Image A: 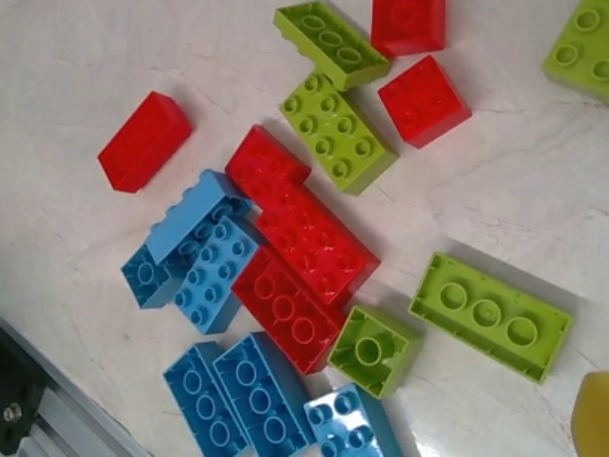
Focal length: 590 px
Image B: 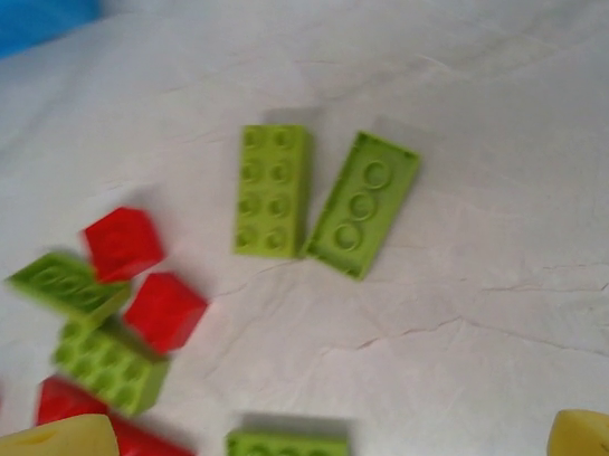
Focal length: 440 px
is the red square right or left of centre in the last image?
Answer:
left
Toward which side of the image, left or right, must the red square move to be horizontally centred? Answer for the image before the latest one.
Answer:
left
